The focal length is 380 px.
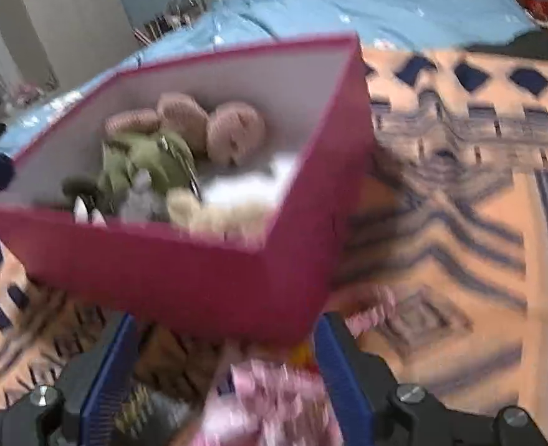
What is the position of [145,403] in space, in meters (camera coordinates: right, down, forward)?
(-0.070, 0.102, 0.191)

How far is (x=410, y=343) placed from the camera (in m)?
0.204

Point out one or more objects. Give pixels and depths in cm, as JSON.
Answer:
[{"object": "pink box", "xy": [214, 275], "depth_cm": 16.8}]

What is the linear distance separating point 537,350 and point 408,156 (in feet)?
0.660

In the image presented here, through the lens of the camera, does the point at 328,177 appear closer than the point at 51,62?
Yes

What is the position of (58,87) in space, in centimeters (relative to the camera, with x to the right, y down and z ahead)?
(-139.5, -91.1, 213.2)

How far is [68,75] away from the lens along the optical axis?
7.089ft

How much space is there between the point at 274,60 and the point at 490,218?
0.229 m

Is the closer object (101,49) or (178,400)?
(178,400)

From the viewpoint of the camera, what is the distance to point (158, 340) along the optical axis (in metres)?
0.245

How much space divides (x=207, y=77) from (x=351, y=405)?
0.355m

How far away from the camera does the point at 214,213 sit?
0.242 meters

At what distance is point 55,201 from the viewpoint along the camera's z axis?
0.348 metres

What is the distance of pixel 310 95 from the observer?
13.56 inches

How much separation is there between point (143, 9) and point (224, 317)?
2.915 m

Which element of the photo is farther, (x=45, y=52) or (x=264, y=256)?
(x=45, y=52)

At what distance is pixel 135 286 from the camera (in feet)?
0.702

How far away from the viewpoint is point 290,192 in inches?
6.45
